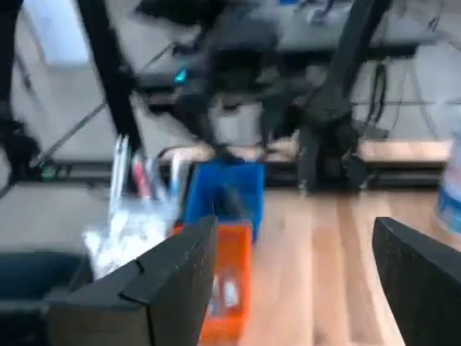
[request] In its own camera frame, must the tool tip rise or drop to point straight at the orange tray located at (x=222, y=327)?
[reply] Down
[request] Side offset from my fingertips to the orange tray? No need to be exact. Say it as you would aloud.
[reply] Left two inches
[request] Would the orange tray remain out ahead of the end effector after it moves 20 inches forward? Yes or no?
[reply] No
